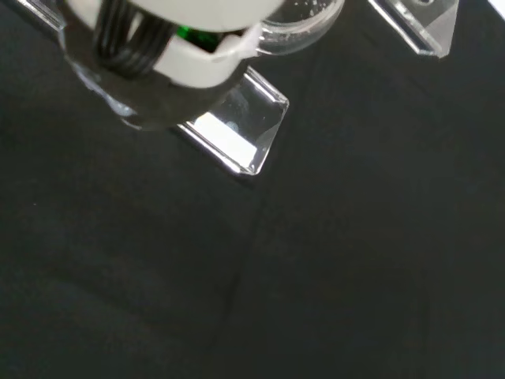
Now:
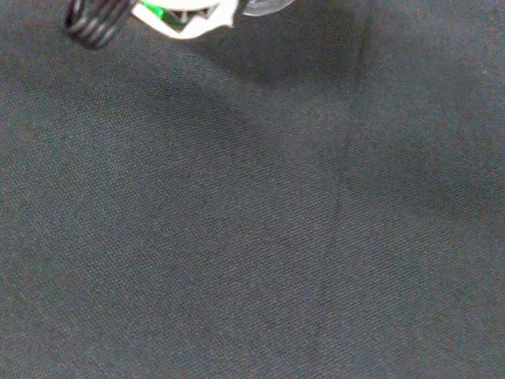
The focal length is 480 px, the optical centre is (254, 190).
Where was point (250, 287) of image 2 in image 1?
out of view
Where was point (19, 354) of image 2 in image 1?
out of view
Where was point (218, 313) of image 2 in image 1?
out of view
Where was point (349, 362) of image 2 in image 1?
out of view
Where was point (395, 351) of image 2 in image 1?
out of view
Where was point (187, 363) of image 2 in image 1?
out of view
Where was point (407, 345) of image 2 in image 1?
out of view
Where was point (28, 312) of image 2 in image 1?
out of view
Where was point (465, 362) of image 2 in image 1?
out of view
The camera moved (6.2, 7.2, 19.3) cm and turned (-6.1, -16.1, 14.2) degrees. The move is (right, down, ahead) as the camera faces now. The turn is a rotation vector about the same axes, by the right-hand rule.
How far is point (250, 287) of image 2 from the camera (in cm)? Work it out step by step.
In image 1: out of view, so can't triangulate
Estimated depth ≈ 12.9 cm
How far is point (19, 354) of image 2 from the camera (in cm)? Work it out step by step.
In image 1: out of view, so can't triangulate
Estimated depth ≈ 11.0 cm
